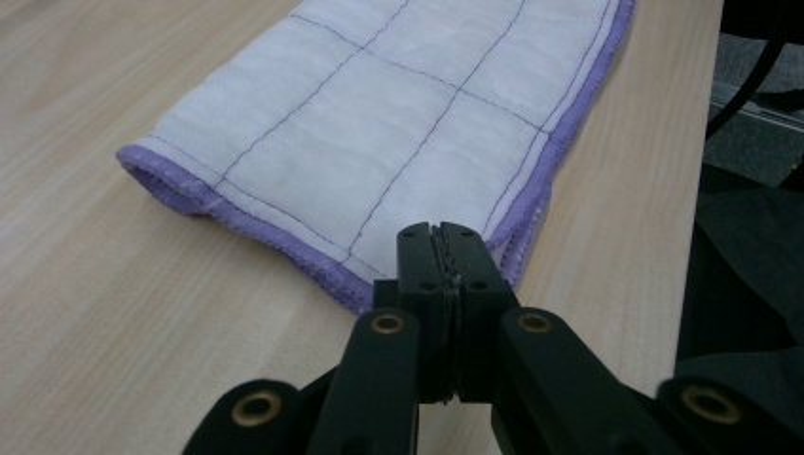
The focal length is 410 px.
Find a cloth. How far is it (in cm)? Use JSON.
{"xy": [389, 118], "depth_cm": 16.3}
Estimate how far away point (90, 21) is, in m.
0.18
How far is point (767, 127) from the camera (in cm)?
98.7
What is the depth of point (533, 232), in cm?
14.1
